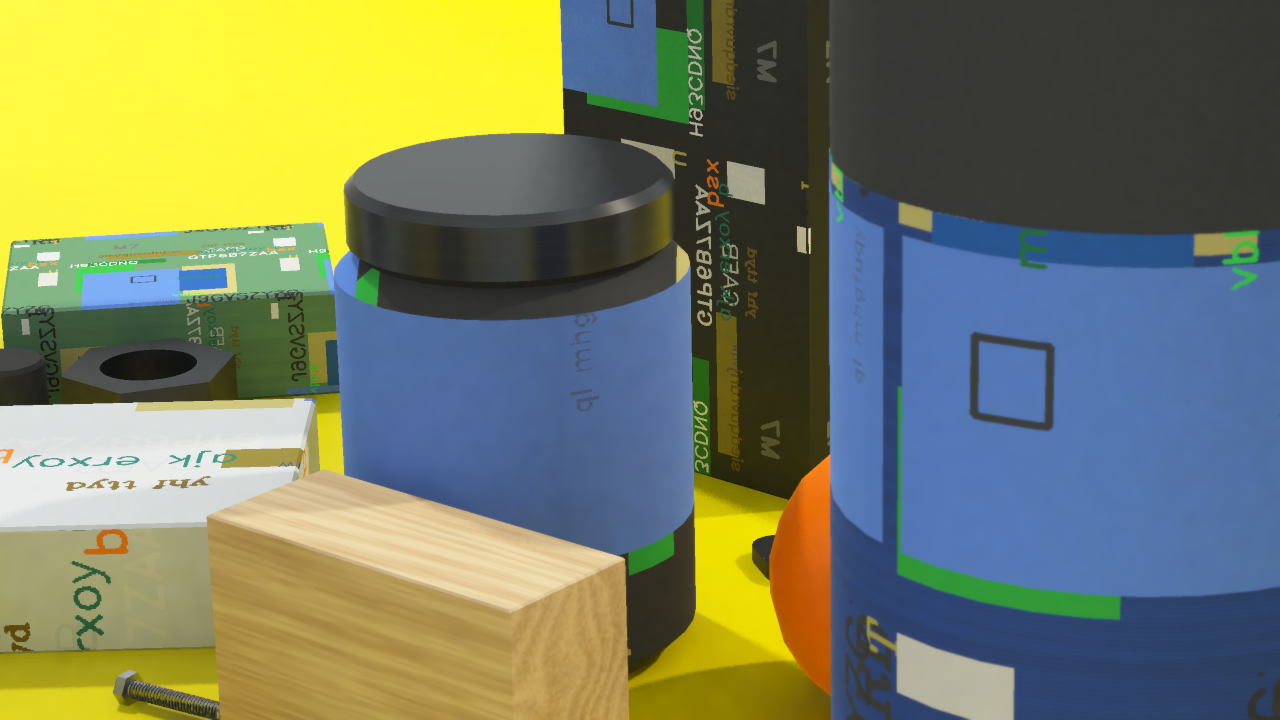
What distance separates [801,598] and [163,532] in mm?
143

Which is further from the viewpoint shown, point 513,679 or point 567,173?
point 567,173

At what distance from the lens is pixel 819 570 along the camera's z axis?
625 millimetres

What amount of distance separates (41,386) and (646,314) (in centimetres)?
22.8

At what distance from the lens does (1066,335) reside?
43.4 cm

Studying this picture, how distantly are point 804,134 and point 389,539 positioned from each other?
16.6 cm

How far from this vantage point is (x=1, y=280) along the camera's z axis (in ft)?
3.121

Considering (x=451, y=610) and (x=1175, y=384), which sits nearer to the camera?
(x=1175, y=384)

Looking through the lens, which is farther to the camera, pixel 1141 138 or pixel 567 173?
pixel 567 173

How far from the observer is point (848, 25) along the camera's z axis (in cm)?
45.0

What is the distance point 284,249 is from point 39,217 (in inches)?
6.59

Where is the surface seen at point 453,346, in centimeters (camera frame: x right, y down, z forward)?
(-3.7, -0.3, 63.7)

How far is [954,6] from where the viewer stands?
428 mm

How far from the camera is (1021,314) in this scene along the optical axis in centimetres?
43.6

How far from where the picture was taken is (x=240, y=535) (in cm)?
63.0

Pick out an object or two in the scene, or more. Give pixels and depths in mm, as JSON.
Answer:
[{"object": "bolt", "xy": [162, 697], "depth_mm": 659}, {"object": "jar", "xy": [528, 349], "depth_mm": 635}]

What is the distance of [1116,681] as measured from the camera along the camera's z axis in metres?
0.448

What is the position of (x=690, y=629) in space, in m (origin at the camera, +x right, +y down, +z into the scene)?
(0.011, 0.058, 0.696)
